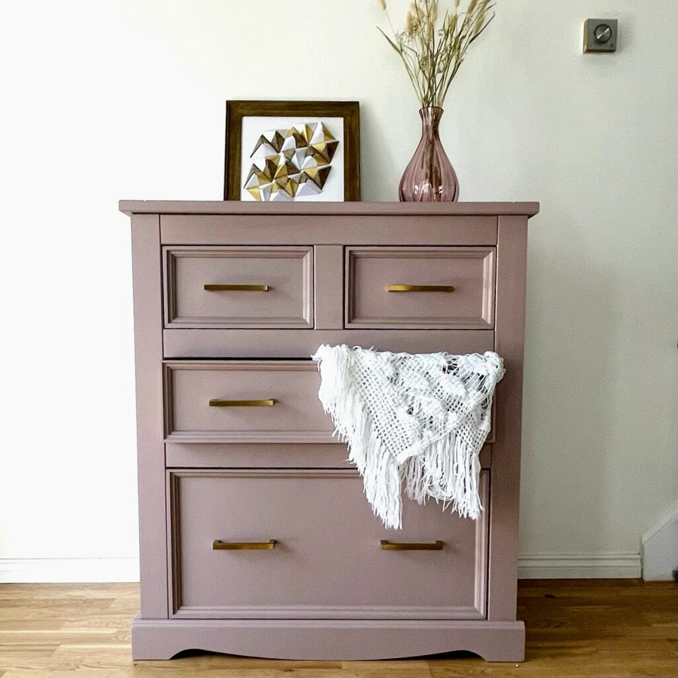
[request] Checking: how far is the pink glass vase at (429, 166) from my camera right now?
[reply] 7.0 feet
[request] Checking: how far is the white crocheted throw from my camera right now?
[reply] 6.2 feet
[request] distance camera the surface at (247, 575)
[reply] 6.6 feet
